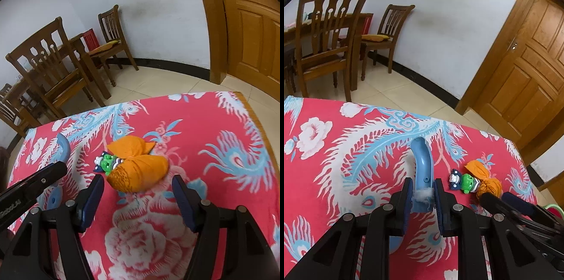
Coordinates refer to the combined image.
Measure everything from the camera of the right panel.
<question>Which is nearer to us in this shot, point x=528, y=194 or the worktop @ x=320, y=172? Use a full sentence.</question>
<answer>Of point x=528, y=194 and the worktop @ x=320, y=172, the one in front from the camera's view is the worktop @ x=320, y=172.</answer>
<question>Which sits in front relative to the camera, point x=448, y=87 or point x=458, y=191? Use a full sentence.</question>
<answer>Of point x=448, y=87 and point x=458, y=191, the shallower in depth is point x=458, y=191.</answer>
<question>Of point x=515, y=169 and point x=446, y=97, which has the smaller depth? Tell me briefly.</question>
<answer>Depth-wise, of point x=515, y=169 and point x=446, y=97, the nearer is point x=515, y=169.</answer>
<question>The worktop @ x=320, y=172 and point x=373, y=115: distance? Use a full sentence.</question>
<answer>Measured point to point, the worktop @ x=320, y=172 and point x=373, y=115 are 12.0 centimetres apart.</answer>
